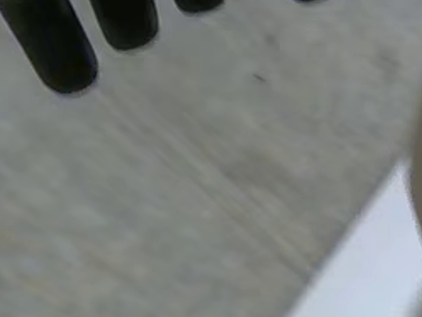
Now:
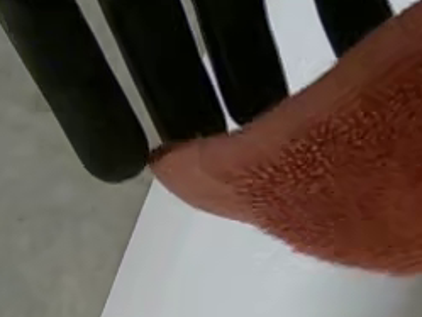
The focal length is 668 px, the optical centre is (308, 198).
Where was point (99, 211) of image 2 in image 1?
[257, 293]
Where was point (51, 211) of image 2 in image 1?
[214, 281]
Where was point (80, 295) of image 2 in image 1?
out of view
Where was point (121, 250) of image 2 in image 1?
out of view
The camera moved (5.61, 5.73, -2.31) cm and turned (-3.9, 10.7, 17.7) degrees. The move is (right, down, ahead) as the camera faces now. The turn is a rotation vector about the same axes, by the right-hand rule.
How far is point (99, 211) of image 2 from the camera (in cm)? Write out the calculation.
Match in image 1: (257, 293)
Lens distortion: small
With the camera's turn undone = (257, 293) rotated by (3.9, -10.7, -17.7) degrees = (157, 280)
Disparity in y = 280 − 211 = 69 px
Pixels from centre = 280 − 198 = 82 px
Depth = (focal length × move down − pixels from centre × move ahead) ÷ disparity = (668 × 5.73 − 82 × (-2.31)) ÷ 69 = (3827.64 − (-189.42)) ÷ 69 = 4017.06 ÷ 69 = 58.2 cm
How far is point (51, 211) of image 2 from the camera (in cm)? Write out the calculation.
Match in image 1: (214, 281)
Lens distortion: small
With the camera's turn undone = (214, 281) rotated by (3.9, -10.7, -17.7) degrees = (109, 283)
Disparity in y = 283 − 211 = 72 px
Pixels from centre = 283 − 198 = 85 px
Depth = (focal length × move down − pixels from centre × move ahead) ÷ disparity = (668 × 5.73 − 85 × (-2.31)) ÷ 72 = (3827.64 − (-196.35)) ÷ 72 = 4023.99 ÷ 72 = 55.9 cm
